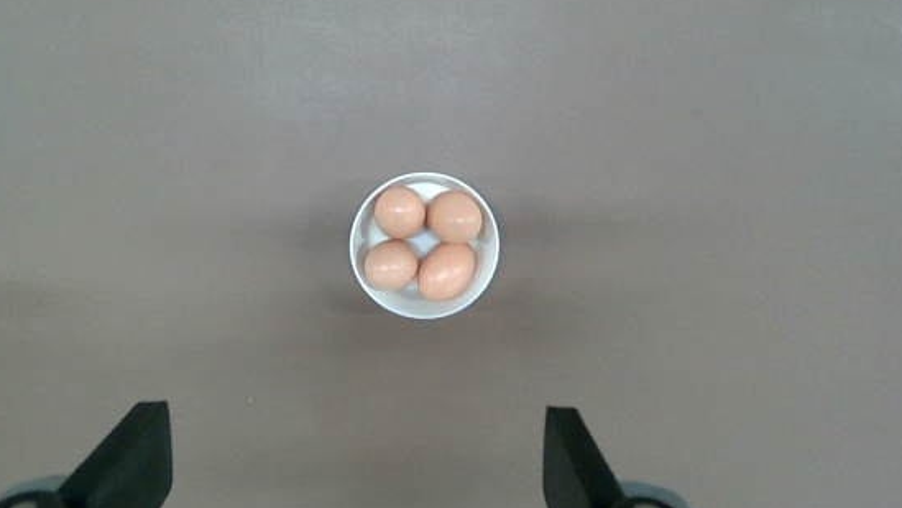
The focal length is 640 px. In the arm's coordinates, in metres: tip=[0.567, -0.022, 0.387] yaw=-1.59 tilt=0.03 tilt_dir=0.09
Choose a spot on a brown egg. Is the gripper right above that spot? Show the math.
Brown egg: at (446, 272)
Going straight down, the gripper lands at: (388, 226)
Offset right in the image ≈ 0.046 m
Offset up in the image ≈ -0.038 m
Image right, in the arm's axes = (cos(yaw), sin(yaw)) = (cos(-1.59), sin(-1.59)) = (-0.019, -1.000)
Image up, in the arm's axes = (-sin(yaw), cos(yaw)) = (1.000, -0.019)
Move = offset right * image right + offset up * image up = 0.046 * (-0.019, -1.000) + (-0.038) * (1.000, -0.019) = (-0.039, -0.045) m
Target = tip + move = (0.567, -0.022) + (-0.039, -0.045) = (0.528, -0.067) m
Distance to move = sqrt((-0.039)^2 + (-0.045)^2) = 0.060 m
Lined up (within 0.02 m)? 0.060 >= 0.02, so no
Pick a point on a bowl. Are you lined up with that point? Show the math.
Bowl: at (406, 301)
Going straight down, the gripper lands at: (388, 226)
Offset right in the image ≈ 0.014 m
Offset up in the image ≈ -0.066 m
Image right, in the arm's axes = (cos(yaw), sin(yaw)) = (cos(-1.59), sin(-1.59)) = (-0.019, -1.000)
Image up, in the arm's axes = (-sin(yaw), cos(yaw)) = (1.000, -0.019)
Move = offset right * image right + offset up * image up = 0.014 * (-0.019, -1.000) + (-0.066) * (1.000, -0.019) = (-0.066, -0.013) m
Target = tip + move = (0.567, -0.022) + (-0.066, -0.013) = (0.501, -0.035) m
Distance to move = sqrt((-0.066)^2 + (-0.013)^2) = 0.067 m
Lined up (within 0.02 m)? 0.067 >= 0.02, so no
